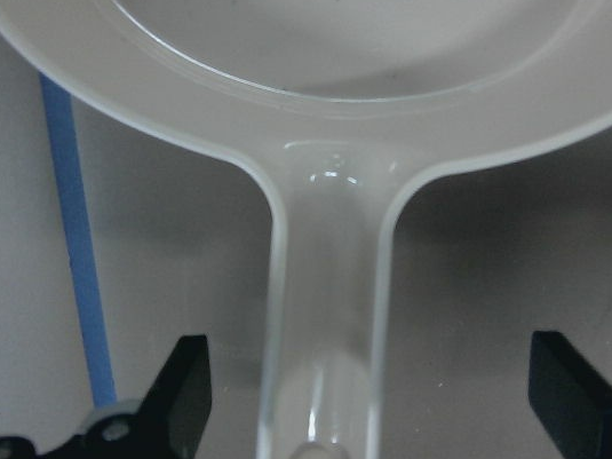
From this vantage point, how far off is the spot at pixel 25,172? In mm, please. 204
Seen from the camera, which is farther off, the spot at pixel 284,102 or the spot at pixel 277,139? spot at pixel 284,102
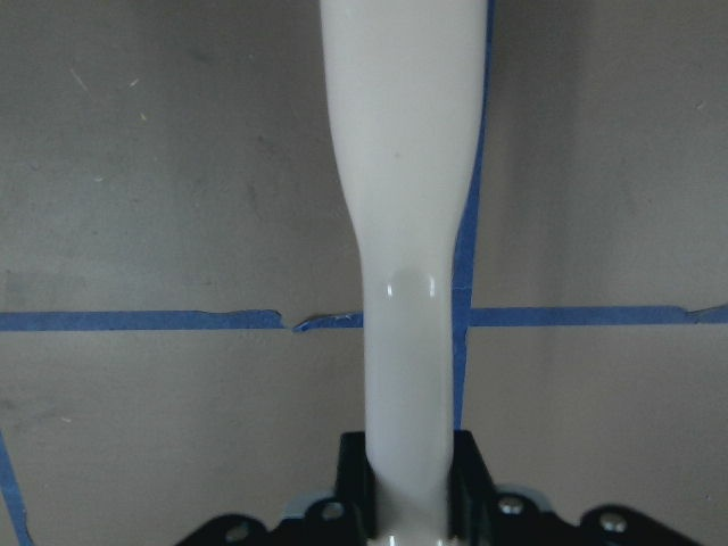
From this vantage point, how far off is the spot at pixel 216,440? In mm, please. 275
Seen from the camera, which is farther off, the spot at pixel 683,220 or the spot at pixel 299,29? spot at pixel 683,220
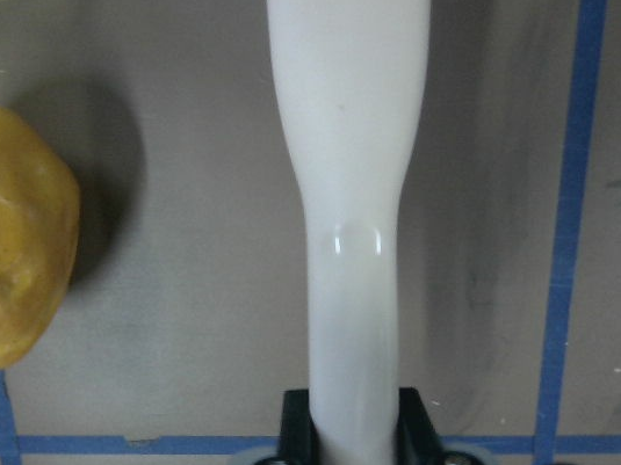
From this vantage point, how far off is the spot at pixel 450,289? In mm, please. 224
Seen from the camera, which is farther off, the spot at pixel 331,313 or the spot at pixel 82,191? spot at pixel 82,191
